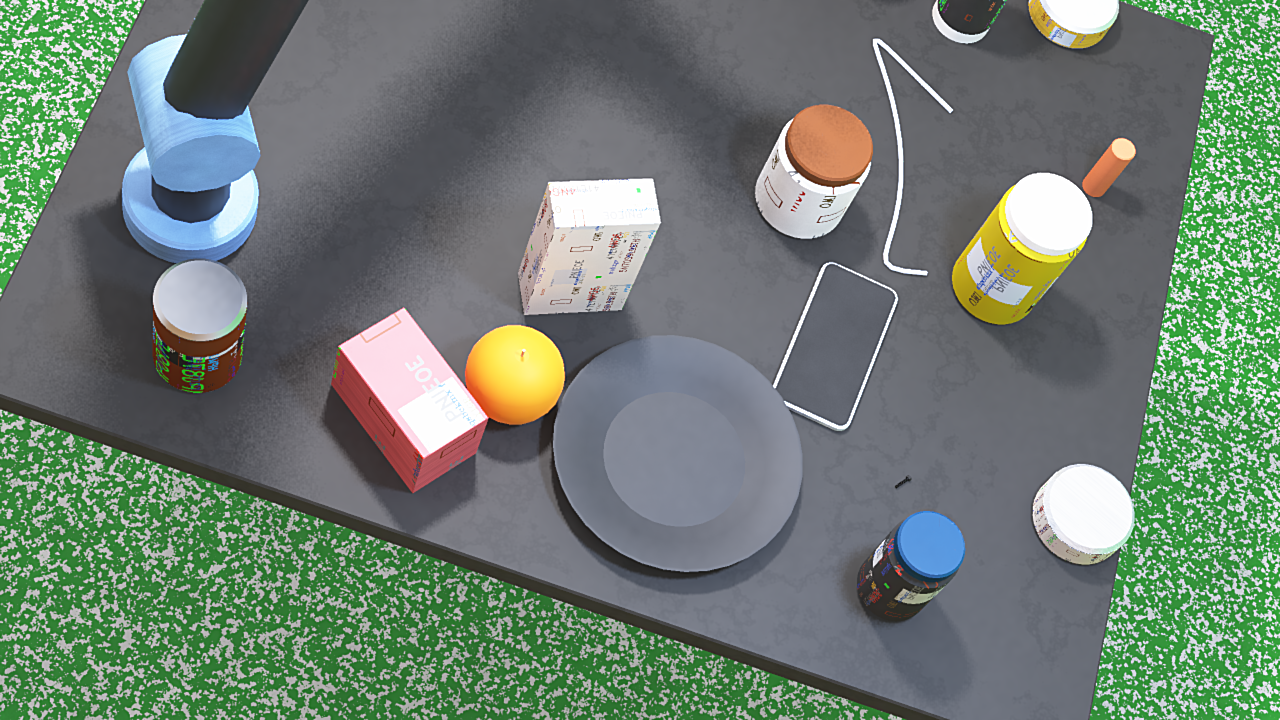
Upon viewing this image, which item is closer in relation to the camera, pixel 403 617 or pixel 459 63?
pixel 459 63

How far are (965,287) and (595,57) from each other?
408mm

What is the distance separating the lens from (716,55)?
2052 millimetres

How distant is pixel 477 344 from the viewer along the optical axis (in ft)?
5.936

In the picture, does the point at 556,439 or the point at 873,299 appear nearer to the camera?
the point at 556,439

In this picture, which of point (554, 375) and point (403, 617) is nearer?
point (554, 375)

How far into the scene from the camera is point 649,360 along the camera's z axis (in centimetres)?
188.2

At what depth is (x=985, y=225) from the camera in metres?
1.920

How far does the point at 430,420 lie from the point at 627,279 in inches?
8.99

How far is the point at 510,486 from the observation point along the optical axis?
1.820 meters

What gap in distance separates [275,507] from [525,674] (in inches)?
14.30

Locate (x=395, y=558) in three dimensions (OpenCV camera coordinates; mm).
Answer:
(-296, 240, 2597)

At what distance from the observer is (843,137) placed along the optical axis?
1.910 m

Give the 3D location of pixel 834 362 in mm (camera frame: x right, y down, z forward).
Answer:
(175, 2, 1927)

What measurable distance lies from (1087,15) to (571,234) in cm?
65.8

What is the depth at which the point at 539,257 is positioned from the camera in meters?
1.815

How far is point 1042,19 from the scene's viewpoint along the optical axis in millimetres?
2128
